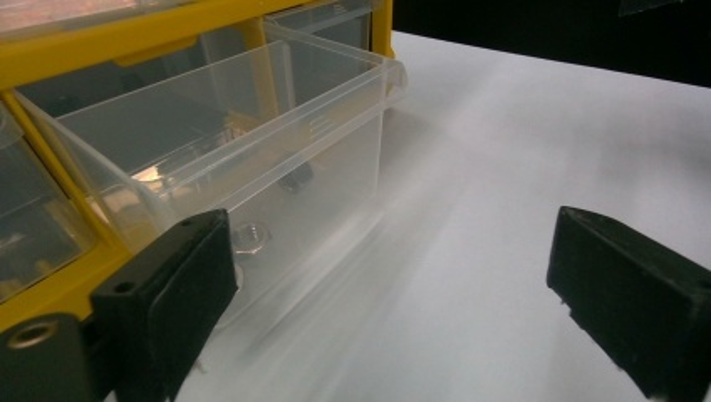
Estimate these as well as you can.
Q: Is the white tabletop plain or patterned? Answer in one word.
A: Plain
Q: What's the z-distance of the point at (249, 248) from the camera, in centimeters? No need to be exact.
A: 15
Q: Quick one: depth of the small metal nut at pixel (250, 237), in centimeters? No need to be exact.
A: 15
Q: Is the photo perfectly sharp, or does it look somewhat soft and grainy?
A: The photo looks somewhat soft and grainy.
Q: Checking: how far is the drawer at pixel (252, 158) from my camera right now, in centimeters? No need to be exact.
A: 11
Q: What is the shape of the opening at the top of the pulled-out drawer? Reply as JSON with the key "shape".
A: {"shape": "rectangular"}
Q: How far do you reckon the drawer at pixel (252, 158) is from the small metal nut at pixel (250, 237), in centimeters? No need to be exact.
A: 5
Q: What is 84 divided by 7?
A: 84 divided by 7 is 12.
